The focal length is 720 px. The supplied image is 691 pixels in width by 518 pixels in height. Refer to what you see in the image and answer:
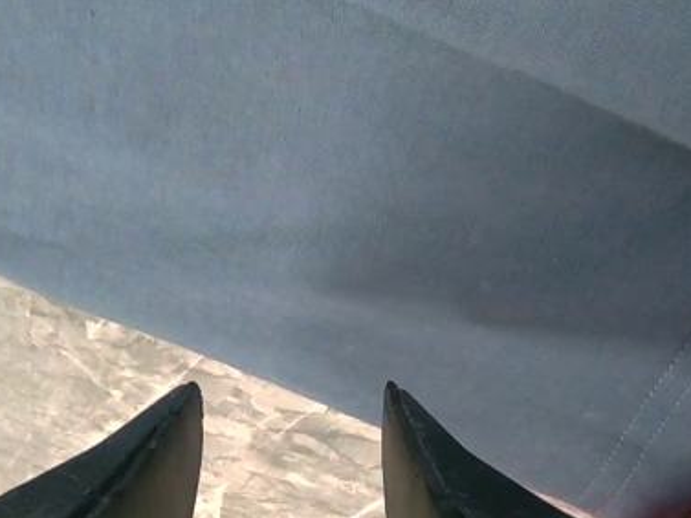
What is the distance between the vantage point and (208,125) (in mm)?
161

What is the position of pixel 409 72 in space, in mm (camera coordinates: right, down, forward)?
(12, -36, 145)

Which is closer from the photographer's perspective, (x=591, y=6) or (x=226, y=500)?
(x=591, y=6)

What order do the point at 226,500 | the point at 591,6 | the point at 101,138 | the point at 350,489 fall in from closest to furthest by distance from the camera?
the point at 591,6 → the point at 101,138 → the point at 350,489 → the point at 226,500

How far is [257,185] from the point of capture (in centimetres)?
16.7

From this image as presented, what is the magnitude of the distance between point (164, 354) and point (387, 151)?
105 mm

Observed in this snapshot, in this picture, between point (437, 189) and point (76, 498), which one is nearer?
point (76, 498)

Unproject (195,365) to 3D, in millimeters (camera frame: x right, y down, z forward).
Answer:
(-46, 33, 218)

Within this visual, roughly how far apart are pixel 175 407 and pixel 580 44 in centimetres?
9.5

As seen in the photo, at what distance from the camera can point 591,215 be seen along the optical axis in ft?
0.497

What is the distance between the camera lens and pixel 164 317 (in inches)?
7.63

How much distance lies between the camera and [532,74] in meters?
0.133

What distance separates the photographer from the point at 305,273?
17.7 cm

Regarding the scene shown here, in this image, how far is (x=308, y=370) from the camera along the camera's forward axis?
19.1 cm

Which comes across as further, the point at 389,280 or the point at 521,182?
the point at 389,280

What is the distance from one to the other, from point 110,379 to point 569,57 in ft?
0.559

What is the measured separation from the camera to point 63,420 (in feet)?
0.826

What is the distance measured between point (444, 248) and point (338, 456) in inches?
3.59

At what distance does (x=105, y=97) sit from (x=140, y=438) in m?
0.087

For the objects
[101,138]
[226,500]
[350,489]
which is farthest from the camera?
[226,500]

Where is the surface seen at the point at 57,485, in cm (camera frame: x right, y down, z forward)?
(-3.7, 2.9, 8.8)

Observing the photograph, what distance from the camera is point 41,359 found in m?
0.234

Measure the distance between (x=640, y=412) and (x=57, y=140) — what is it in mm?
154
